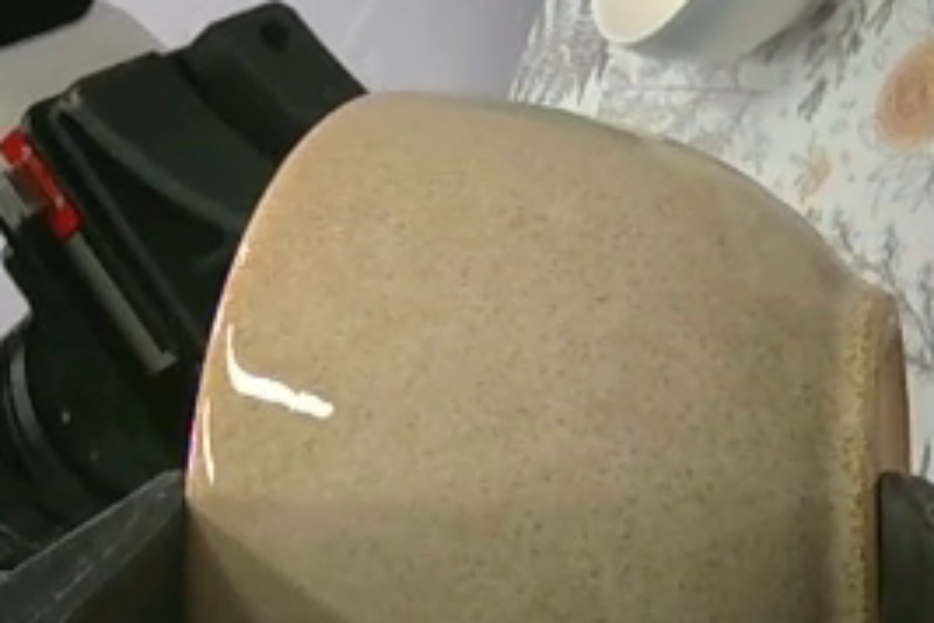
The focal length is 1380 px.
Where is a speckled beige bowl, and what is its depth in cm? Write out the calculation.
Position in the image: (554, 411)
Endpoints: (191, 527), (871, 573)
Apparent span = sqrt((871 - 191)^2 + (573 - 527)^2) = 682 px
Actual span ≈ 6.7 cm
Depth = focal length * actual span / apparent span = 1380 * 6.7 / 682 = 13.6 cm
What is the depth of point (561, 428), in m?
0.131
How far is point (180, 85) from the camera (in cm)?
24.3
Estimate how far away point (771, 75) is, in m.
0.551
